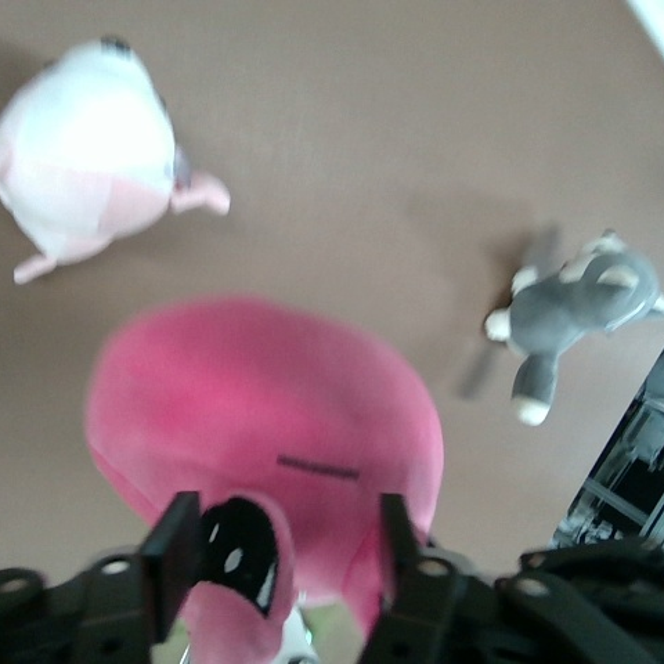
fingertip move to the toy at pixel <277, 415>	0.01 meters to the left, 0.03 meters up and 0.02 meters forward.
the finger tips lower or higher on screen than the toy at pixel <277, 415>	Lower.
